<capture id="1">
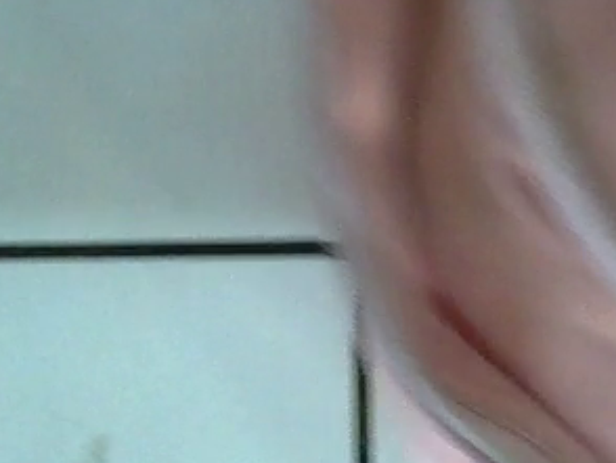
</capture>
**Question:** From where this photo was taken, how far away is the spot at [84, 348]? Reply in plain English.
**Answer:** The depth of the spot at [84, 348] is 188 millimeters.

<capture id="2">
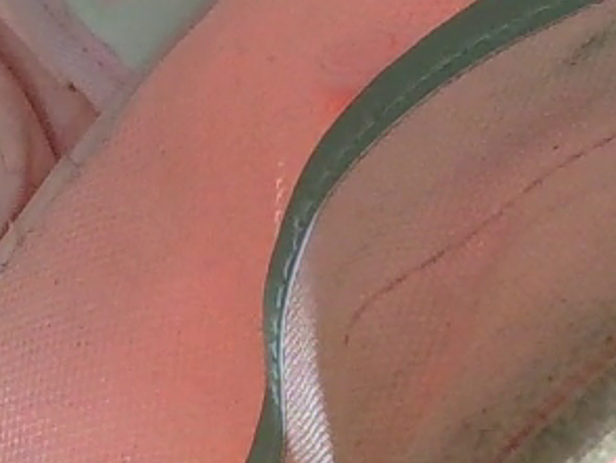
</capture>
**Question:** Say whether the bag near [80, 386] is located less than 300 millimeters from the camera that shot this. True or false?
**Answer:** True

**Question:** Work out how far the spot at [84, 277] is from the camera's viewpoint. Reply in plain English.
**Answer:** The image puts the spot at [84, 277] at a depth of 204 millimeters.

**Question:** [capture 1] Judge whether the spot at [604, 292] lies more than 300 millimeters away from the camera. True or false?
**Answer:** False

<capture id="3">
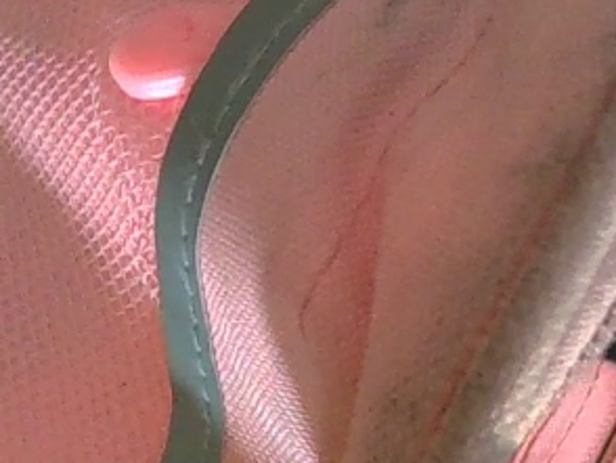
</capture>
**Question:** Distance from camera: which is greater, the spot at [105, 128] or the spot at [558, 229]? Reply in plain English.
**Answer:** Of the spot at [105, 128] and the spot at [558, 229], the camera is farther from the spot at [105, 128].

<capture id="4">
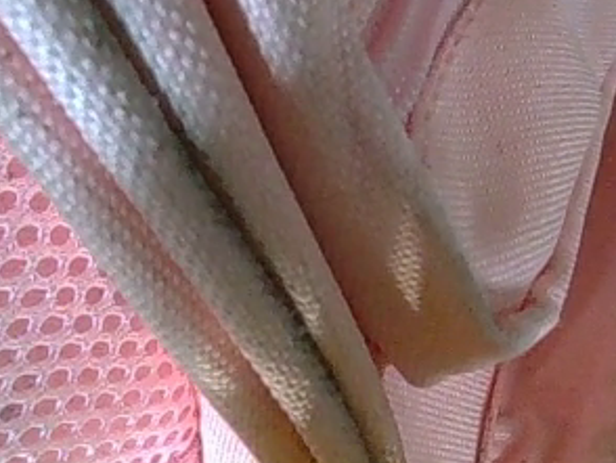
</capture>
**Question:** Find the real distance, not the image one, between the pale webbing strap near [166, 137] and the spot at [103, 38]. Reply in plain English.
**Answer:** Between the pale webbing strap near [166, 137] and the spot at [103, 38], the distance is 9 millimeters.

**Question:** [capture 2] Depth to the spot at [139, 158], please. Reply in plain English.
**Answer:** From where the picture was taken, the spot at [139, 158] is about 207 millimeters away.

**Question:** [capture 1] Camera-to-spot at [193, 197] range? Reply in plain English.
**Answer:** Looking through the camera, the spot at [193, 197] is about 184 millimeters away.

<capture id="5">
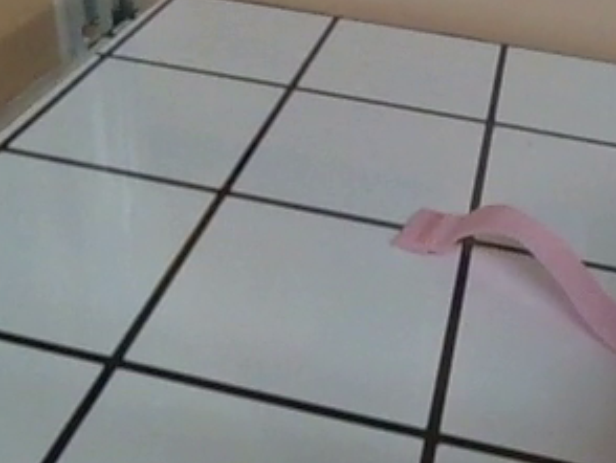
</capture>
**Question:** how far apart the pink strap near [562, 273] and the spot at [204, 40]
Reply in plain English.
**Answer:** The direct distance between the pink strap near [562, 273] and the spot at [204, 40] works out to 254 millimeters.

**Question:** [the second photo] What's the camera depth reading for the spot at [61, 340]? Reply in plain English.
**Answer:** Along the camera's viewing axis, the spot at [61, 340] is 201 millimeters out.

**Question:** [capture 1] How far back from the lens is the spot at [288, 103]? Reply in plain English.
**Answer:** The camera depth at the spot at [288, 103] is 181 millimeters.

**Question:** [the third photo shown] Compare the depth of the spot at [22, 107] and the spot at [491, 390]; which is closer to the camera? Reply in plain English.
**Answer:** Of the spot at [22, 107] and the spot at [491, 390], the lower depth value goes to the spot at [491, 390].

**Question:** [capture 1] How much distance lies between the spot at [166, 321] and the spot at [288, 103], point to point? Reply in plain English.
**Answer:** The distance separating the spot at [166, 321] and the spot at [288, 103] is roughly 55 millimeters.

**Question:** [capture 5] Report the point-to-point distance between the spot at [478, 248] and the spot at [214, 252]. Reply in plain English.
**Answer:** The real-world distance between the spot at [478, 248] and the spot at [214, 252] is approximately 100 millimeters.

